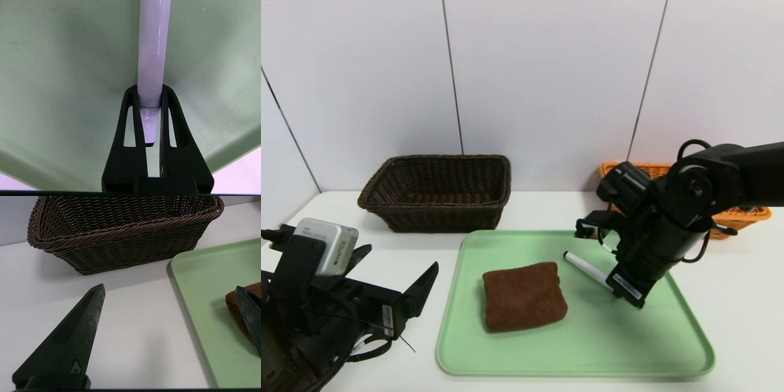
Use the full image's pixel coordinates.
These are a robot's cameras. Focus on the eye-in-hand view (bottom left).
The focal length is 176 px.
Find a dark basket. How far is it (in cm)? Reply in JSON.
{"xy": [124, 231], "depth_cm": 24.1}
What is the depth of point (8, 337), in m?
0.264
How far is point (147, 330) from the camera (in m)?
0.256
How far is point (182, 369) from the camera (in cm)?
21.9
